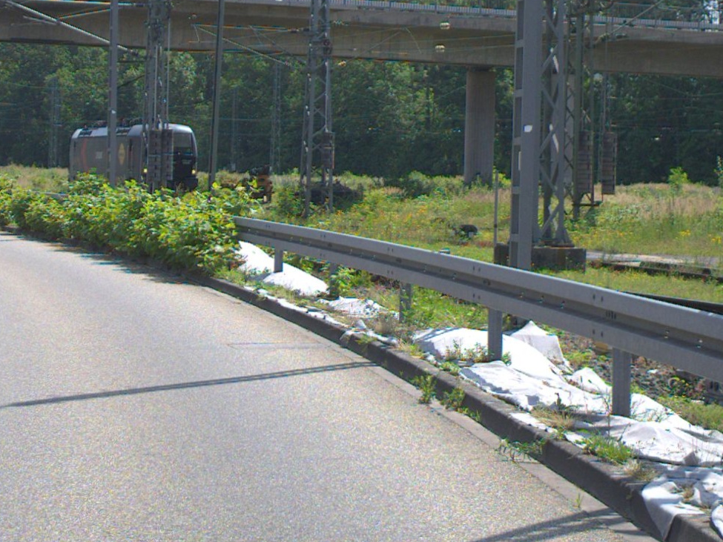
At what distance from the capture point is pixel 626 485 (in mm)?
11460

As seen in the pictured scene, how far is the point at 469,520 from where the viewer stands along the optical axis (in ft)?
35.8

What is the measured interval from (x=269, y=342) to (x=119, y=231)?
2102cm

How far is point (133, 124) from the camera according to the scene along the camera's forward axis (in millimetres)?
49997

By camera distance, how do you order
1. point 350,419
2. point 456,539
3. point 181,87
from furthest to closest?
point 181,87, point 350,419, point 456,539

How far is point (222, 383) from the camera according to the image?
17.3 m

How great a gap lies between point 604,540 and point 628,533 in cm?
24

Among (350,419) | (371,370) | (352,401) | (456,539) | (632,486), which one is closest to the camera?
(456,539)

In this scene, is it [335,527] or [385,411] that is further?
[385,411]

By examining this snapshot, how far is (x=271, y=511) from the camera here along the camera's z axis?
36.2ft

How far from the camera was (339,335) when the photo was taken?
22.2 m

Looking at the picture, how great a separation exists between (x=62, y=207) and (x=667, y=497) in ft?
125

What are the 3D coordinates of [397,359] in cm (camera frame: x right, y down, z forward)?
(27, 67, 1926)

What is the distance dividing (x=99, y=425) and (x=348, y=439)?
1.56 metres

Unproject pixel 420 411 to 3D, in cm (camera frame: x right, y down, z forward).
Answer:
(36, 85, 1548)

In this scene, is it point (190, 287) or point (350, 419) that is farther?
point (190, 287)

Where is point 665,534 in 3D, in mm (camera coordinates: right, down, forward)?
(1263, 1088, 10657)

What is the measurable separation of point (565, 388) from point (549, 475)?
4.39m

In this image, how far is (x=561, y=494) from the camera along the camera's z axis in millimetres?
11678

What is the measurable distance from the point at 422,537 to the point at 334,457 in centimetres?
260

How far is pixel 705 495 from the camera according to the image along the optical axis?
35.7 ft

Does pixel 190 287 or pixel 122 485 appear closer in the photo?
pixel 122 485

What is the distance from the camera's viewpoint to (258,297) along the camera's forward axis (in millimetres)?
27304
